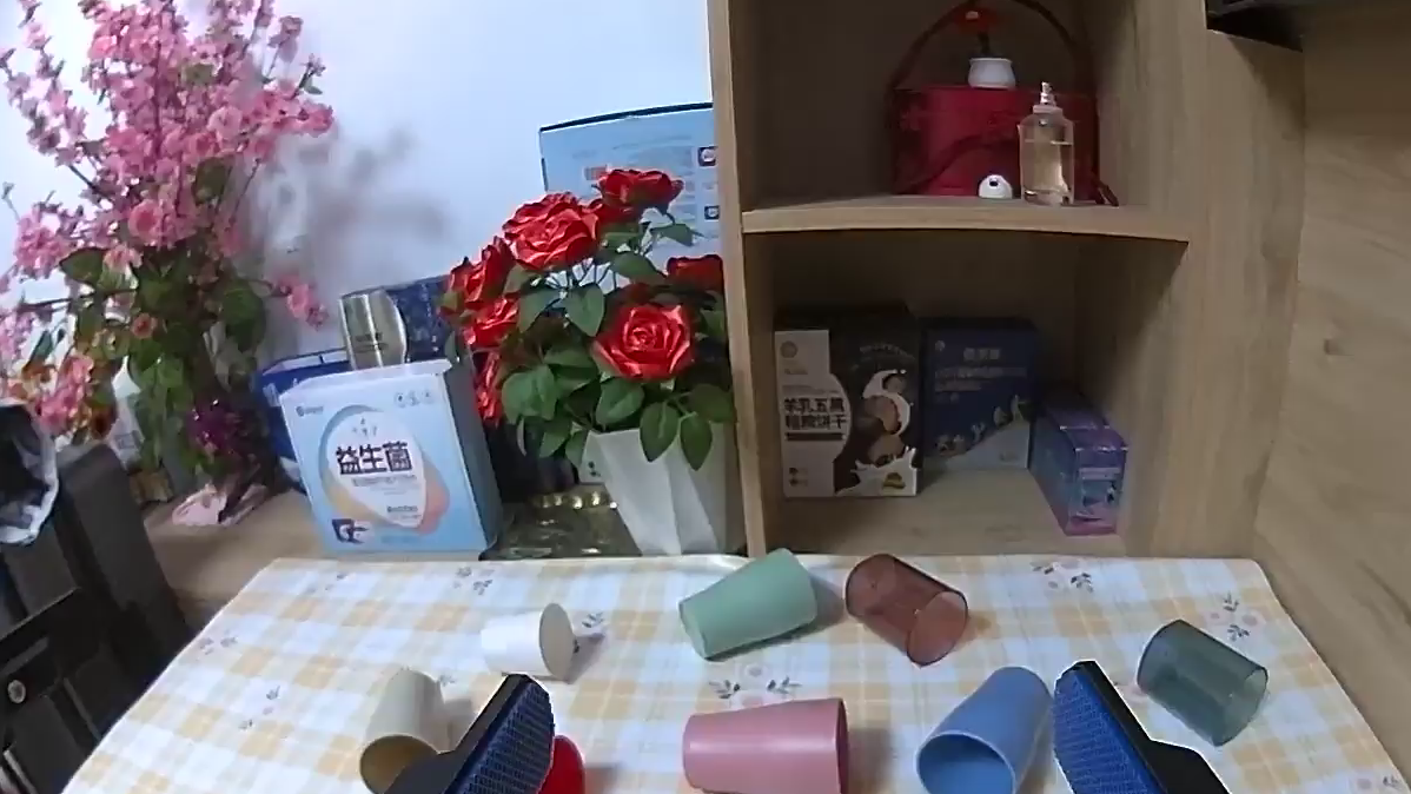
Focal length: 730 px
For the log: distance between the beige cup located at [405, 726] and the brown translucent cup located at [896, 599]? 404 millimetres
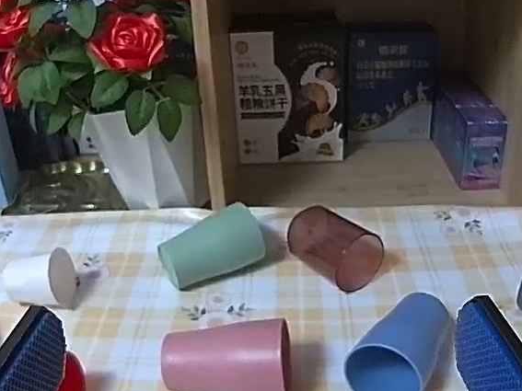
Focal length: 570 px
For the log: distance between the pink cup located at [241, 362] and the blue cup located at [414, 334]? 145 millimetres
